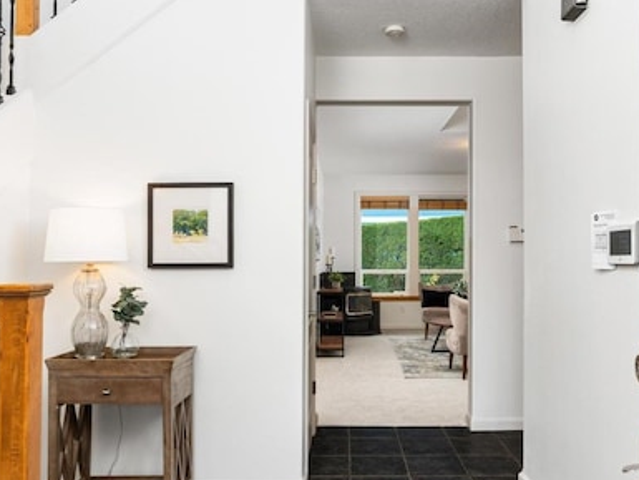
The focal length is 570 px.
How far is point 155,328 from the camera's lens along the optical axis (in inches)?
113

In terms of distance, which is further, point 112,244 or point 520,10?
point 520,10

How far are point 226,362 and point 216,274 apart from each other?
0.45 m

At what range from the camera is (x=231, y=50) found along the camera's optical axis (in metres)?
2.95

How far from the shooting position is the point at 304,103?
9.70 feet

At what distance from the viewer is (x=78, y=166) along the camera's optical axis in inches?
116

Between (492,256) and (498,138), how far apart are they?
82 cm

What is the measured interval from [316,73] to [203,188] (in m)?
1.54

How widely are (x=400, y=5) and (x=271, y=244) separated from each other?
1.53 m

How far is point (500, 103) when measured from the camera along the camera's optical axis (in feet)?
12.9

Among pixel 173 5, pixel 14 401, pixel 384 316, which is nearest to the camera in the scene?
pixel 14 401

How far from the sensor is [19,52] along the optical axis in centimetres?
300

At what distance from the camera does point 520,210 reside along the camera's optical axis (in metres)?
3.91

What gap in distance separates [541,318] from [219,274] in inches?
61.9

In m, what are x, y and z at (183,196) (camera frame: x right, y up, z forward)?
(-0.68, 0.21, 2.88)

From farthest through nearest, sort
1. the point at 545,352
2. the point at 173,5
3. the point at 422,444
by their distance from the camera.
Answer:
the point at 422,444
the point at 173,5
the point at 545,352

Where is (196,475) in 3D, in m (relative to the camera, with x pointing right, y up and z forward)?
(-0.62, -1.19, 2.81)

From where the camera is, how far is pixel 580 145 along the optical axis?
216 cm

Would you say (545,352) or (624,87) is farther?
(545,352)

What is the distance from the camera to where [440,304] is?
28.2ft

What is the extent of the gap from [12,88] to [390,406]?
3443 mm

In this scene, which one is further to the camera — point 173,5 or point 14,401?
point 173,5

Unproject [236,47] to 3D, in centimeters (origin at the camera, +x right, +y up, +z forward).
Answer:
(-42, 97, 295)
